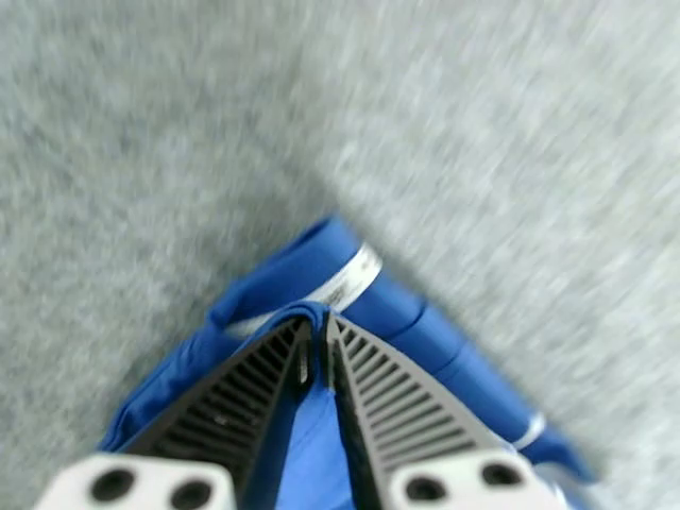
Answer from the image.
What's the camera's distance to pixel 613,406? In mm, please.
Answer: 203
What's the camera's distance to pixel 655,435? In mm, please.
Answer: 205
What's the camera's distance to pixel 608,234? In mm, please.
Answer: 203
